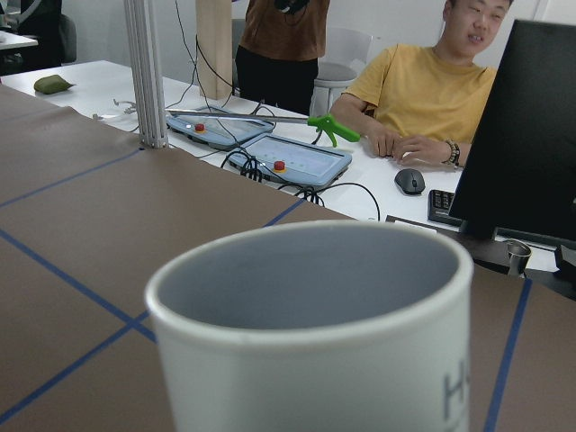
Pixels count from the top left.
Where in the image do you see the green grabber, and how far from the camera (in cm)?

329,127, 123.5 centimetres

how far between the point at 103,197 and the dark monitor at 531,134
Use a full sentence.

The distance separating the point at 103,197 and the dark monitor at 531,134 is roughly 72.1 centimetres.

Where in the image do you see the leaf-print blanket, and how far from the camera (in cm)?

This photo doesn't show any leaf-print blanket.

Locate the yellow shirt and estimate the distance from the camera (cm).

423,91, 138.4 centimetres

